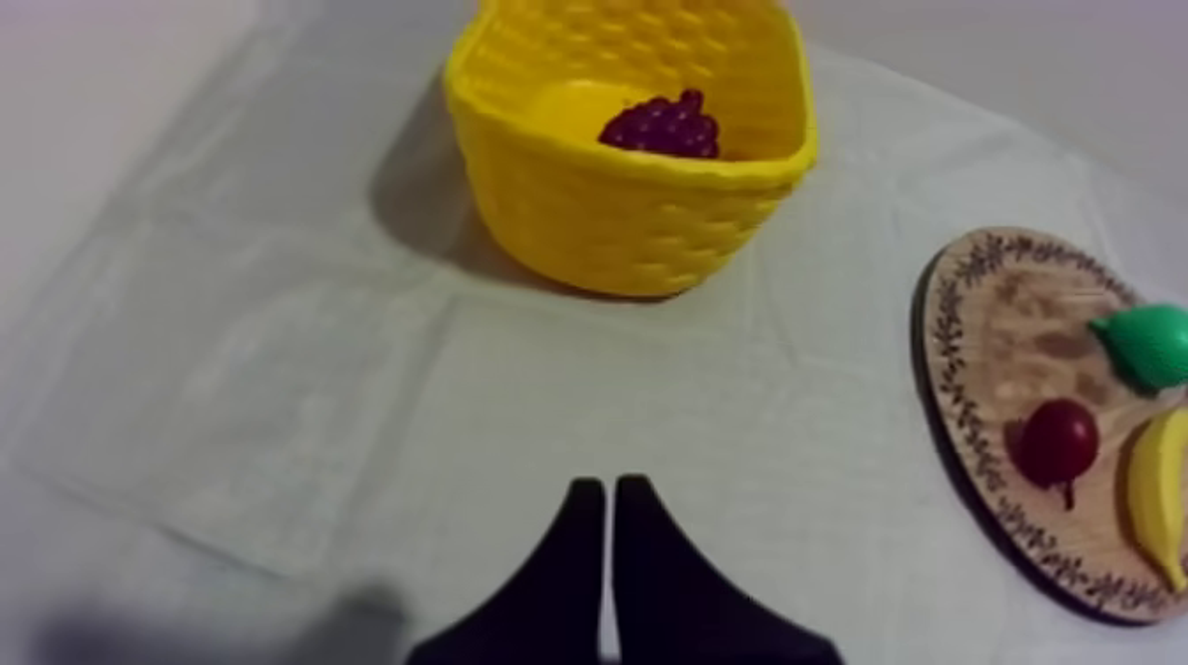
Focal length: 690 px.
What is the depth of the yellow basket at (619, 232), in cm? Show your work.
Real size ≈ 17.5 cm
Edges: (460, 149), (817, 149)
Size in the image = 817 − 460 = 357 px
Distance from the camera = focal length × real size / size in the image = 690 × 17.5 / 357 = 33.8 cm
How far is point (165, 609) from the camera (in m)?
0.253
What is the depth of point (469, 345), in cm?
35.9
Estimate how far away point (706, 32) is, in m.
0.447
